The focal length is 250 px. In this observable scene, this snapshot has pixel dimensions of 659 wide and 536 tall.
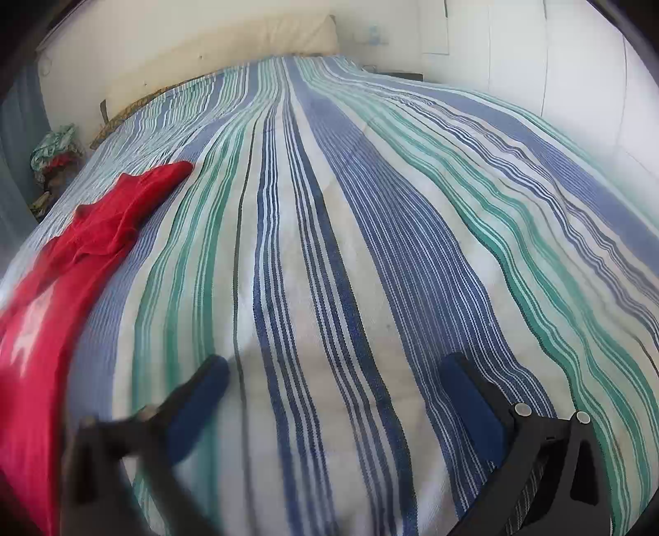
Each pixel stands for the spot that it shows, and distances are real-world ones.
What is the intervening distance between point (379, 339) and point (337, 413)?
0.035 meters

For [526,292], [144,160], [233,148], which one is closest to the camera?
[526,292]

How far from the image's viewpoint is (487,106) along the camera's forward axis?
245 millimetres

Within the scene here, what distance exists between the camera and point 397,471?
0.069 metres

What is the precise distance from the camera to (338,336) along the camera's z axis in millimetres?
105

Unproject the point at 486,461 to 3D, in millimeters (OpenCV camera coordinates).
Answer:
(57, 66, 63)

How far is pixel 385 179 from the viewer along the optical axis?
17.5cm

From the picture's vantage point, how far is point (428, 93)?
1.089ft

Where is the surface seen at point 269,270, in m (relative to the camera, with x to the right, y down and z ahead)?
(-0.033, -0.007, 0.130)

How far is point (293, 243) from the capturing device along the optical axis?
141 mm

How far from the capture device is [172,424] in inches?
2.07

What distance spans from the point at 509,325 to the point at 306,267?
10.4 cm

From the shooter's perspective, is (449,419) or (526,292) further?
(526,292)

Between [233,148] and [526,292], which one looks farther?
[233,148]

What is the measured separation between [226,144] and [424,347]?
1.092 feet

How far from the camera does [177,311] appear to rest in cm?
11.9

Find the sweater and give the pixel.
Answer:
(45, 297)

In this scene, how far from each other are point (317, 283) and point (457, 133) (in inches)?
9.20
